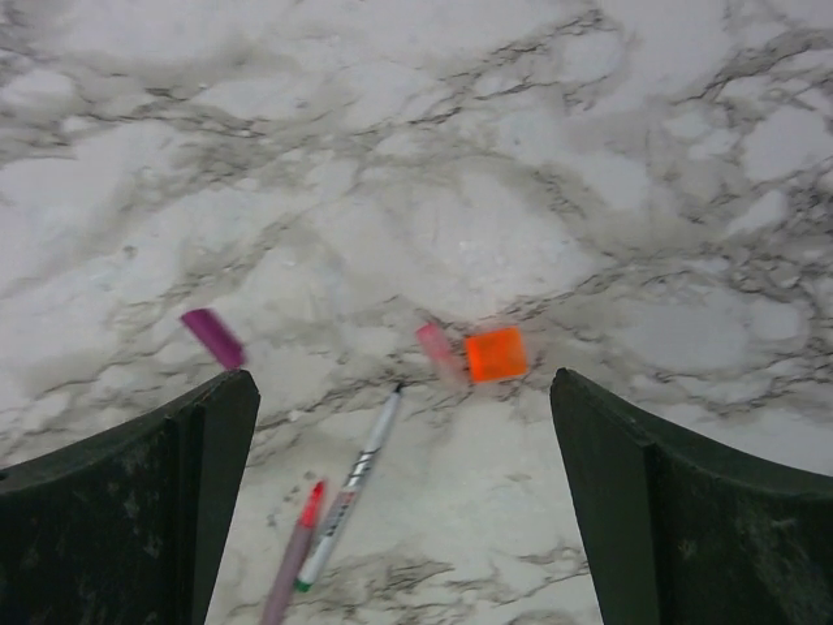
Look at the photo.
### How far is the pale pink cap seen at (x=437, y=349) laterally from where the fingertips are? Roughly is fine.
Right by 16 mm.

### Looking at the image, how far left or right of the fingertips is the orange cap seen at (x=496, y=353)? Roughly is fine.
Right by 49 mm.

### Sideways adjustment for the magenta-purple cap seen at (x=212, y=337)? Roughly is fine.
Left by 111 mm.

